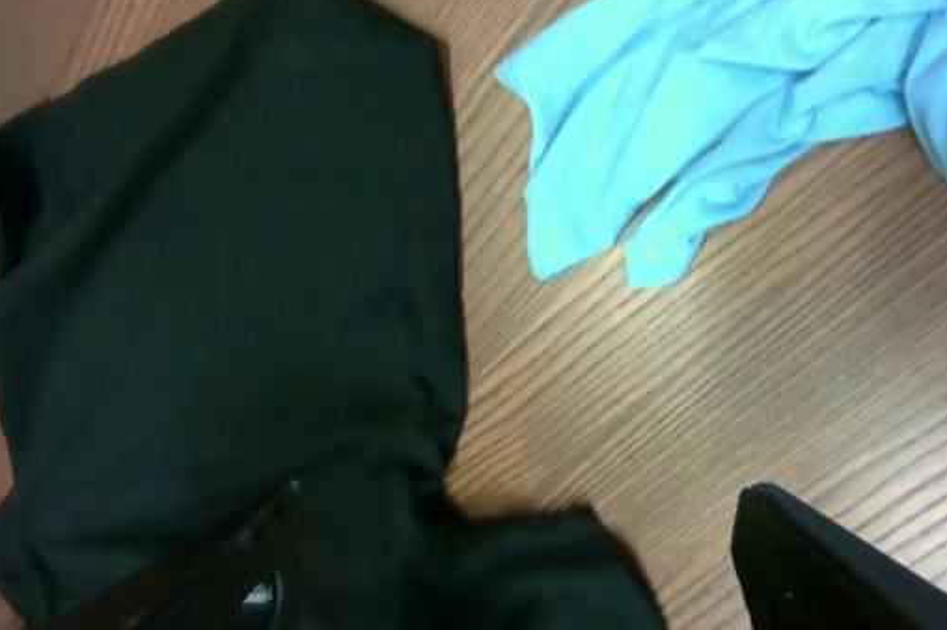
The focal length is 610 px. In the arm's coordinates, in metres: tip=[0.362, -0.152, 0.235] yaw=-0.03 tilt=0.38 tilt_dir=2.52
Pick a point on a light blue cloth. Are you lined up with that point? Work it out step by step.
Light blue cloth: at (733, 60)
Going straight down, the gripper lands at: (668, 267)
Error right in the image ≈ 0.024 m
Error up in the image ≈ 0.096 m
Image right, in the arm's axes = (cos(yaw), sin(yaw)) = (cos(-0.03), sin(-0.03)) = (1.000, -0.030)
Image up, in the arm's axes = (-sin(yaw), cos(yaw)) = (0.030, 1.000)
Move = error right * image right + error up * image up = 0.024 * (1.000, -0.030) + 0.096 * (0.030, 1.000) = (0.027, 0.095) m
Target = tip + move = (0.362, -0.152) + (0.027, 0.095) = (0.389, -0.057) m
Length of the move = sqrt(0.027^2 + 0.095^2) = 0.099 m
Lined up (within 0.02 m)? 0.099 >= 0.02, so no
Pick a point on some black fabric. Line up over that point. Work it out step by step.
Black fabric: at (219, 312)
Going straight down, the gripper lands at: (668, 267)
Error right in the image ≈ -0.315 m
Error up in the image ≈ -0.056 m
Image right, in the arm's axes = (cos(yaw), sin(yaw)) = (cos(-0.03), sin(-0.03)) = (1.000, -0.030)
Image up, in the arm's axes = (-sin(yaw), cos(yaw)) = (0.030, 1.000)
Move = error right * image right + error up * image up = -0.315 * (1.000, -0.030) + (-0.056) * (0.030, 1.000) = (-0.317, -0.047) m
Target = tip + move = (0.362, -0.152) + (-0.317, -0.047) = (0.045, -0.199) m
Length of the move = sqrt((-0.317)^2 + (-0.047)^2) = 0.320 m
Lined up before the move (within 0.02 m)? 0.320 >= 0.02, so no
